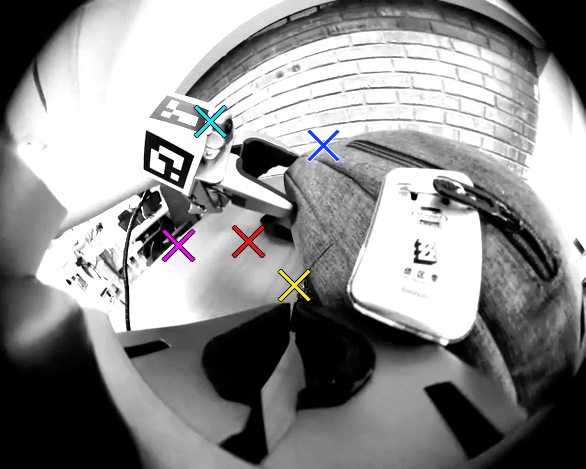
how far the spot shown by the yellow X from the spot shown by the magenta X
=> Between the spot shown by the yellow X and the spot shown by the magenta X, the distance is 43.8 cm.
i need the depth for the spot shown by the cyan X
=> The distance from the camera to the spot shown by the cyan X is 10.5 cm.
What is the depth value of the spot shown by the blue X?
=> The depth at the spot shown by the blue X is 50.8 cm.
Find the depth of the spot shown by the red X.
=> The range from the camera to the spot shown by the red X is 28.7 cm.
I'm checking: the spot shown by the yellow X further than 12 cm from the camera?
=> yes
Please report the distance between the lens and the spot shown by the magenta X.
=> The distance from the camera to the spot shown by the magenta X is 38.4 cm.
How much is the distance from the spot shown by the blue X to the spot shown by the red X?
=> The 3D distance between the spot shown by the blue X and the spot shown by the red X comes to 50.0 cm.
